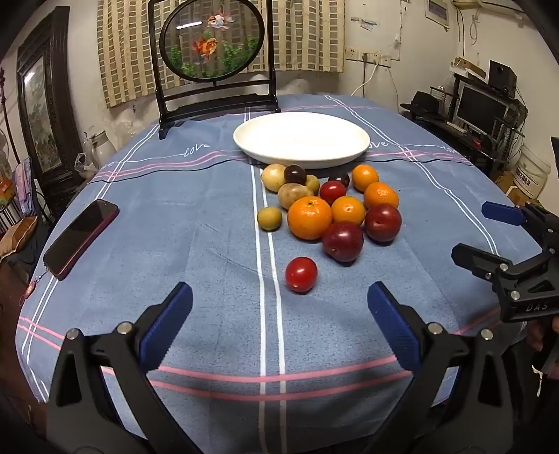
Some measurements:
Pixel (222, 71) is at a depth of 49.0 cm.
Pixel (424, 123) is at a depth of 104.7 cm.
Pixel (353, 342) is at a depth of 12.9 cm.
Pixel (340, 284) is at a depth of 18.1 cm.
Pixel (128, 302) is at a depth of 16.4 cm.
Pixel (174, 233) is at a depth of 23.1 cm.
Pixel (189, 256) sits 20.4 cm from the camera.
